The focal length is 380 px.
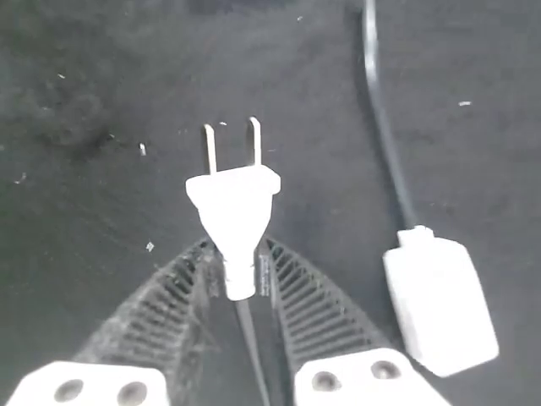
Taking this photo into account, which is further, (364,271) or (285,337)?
(364,271)

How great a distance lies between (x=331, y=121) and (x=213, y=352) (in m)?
0.110

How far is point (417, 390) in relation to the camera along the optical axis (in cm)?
7.3

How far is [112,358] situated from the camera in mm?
80

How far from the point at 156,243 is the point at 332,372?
10.2 centimetres

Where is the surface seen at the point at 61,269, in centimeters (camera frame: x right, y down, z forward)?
(-8.1, 2.9, 15.3)

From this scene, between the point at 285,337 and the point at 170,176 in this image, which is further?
the point at 170,176

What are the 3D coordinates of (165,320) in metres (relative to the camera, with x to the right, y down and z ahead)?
(-0.023, 0.029, 0.089)

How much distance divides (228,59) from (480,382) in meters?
0.182

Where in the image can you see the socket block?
(439, 308)

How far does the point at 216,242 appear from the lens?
116 millimetres

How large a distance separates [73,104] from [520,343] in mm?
222

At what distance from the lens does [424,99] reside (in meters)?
0.172

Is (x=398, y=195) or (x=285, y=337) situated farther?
(x=398, y=195)

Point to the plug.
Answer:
(231,203)

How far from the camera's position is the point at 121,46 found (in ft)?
0.513

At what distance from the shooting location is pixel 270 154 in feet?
0.536

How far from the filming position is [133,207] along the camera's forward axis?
157mm

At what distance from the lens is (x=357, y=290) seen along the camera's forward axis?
0.168m
